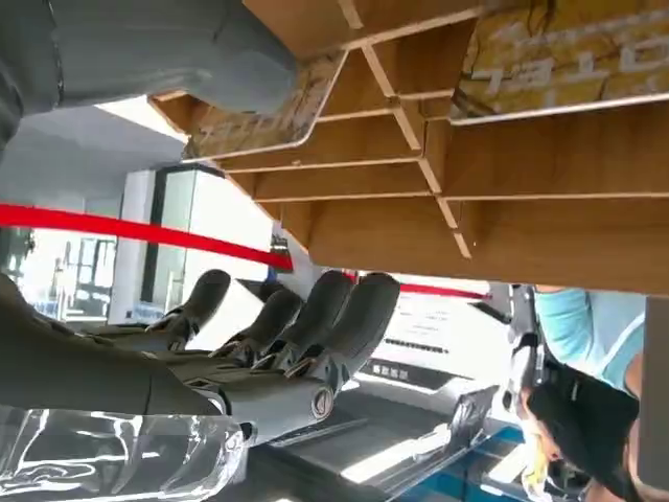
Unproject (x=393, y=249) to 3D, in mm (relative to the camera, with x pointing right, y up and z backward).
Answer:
(31, 1, -248)

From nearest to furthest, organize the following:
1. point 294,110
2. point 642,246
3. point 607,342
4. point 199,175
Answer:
point 294,110, point 642,246, point 607,342, point 199,175

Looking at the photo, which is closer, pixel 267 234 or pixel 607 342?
pixel 607 342

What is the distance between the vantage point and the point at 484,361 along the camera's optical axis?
5077mm

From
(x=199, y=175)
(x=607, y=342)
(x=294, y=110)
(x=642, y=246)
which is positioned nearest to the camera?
(x=294, y=110)

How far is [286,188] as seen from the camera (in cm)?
22.6

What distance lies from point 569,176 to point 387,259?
0.104 meters

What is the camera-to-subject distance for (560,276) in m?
0.208

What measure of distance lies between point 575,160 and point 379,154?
0.222 ft

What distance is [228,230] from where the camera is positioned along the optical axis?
3309 millimetres

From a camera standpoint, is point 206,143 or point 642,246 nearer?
point 206,143

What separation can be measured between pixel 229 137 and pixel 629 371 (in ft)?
2.845

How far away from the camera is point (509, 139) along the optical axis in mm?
177

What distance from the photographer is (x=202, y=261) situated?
3.152 meters

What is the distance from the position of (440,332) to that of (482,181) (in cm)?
530.4

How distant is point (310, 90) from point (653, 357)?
0.246m

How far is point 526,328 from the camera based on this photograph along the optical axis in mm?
1795

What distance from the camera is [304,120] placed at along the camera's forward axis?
0.411 ft

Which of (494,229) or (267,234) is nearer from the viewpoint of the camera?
(494,229)

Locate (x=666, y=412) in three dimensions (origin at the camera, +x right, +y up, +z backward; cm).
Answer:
(17.6, -8.6, -25.6)

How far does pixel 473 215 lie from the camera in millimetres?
225

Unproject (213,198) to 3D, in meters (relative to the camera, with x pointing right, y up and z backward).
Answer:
(-0.877, 0.381, -3.201)
